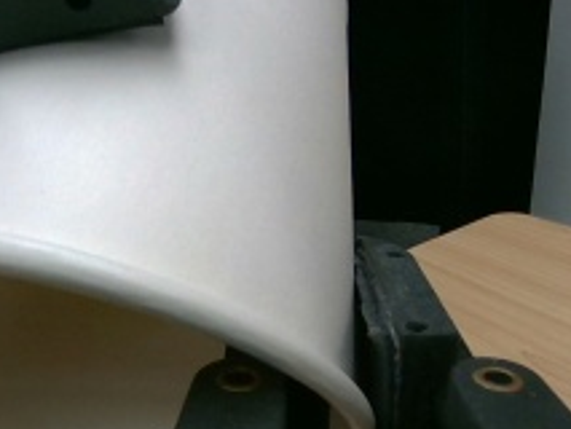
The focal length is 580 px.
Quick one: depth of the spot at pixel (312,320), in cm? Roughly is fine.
The spot at pixel (312,320) sits 7 centimeters from the camera.

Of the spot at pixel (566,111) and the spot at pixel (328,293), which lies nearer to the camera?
Between the spot at pixel (566,111) and the spot at pixel (328,293), the one closer to the camera is the spot at pixel (328,293).

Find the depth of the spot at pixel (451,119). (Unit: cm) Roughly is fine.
The range from the camera to the spot at pixel (451,119) is 131 centimeters.

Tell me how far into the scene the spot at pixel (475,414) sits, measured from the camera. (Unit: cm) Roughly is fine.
Looking through the camera, the spot at pixel (475,414) is about 6 centimeters away.

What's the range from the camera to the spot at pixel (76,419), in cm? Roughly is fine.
The spot at pixel (76,419) appears at a camera distance of 13 centimeters.

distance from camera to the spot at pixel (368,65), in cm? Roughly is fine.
The image puts the spot at pixel (368,65) at a depth of 145 centimeters.

